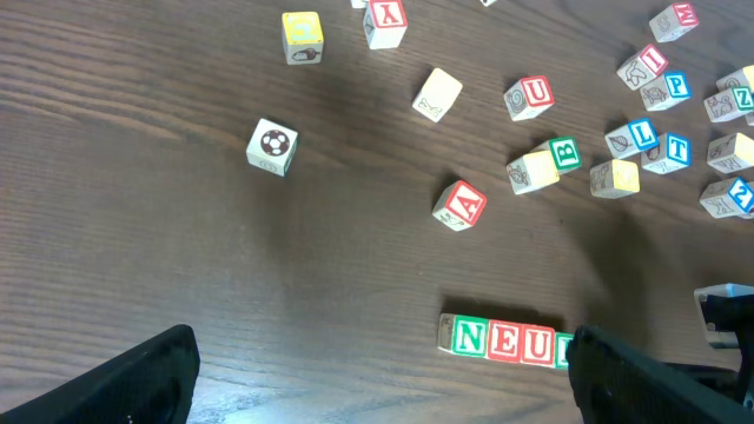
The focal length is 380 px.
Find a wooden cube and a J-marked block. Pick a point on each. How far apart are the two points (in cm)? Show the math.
Wooden cube: at (530, 98), depth ≈ 35.5 cm
J-marked block: at (460, 206), depth ≈ 31.5 cm
Gap across the image ≈ 12.6 cm
Depth gap = 35.5 − 31.5 = 4.0 cm
Total distance = √(gap across the image² + depth gap²) = √(12.6² + 4.0²) = 13.2 cm
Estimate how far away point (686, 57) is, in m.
0.47
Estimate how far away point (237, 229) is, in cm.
30.0
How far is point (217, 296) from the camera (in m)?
0.29
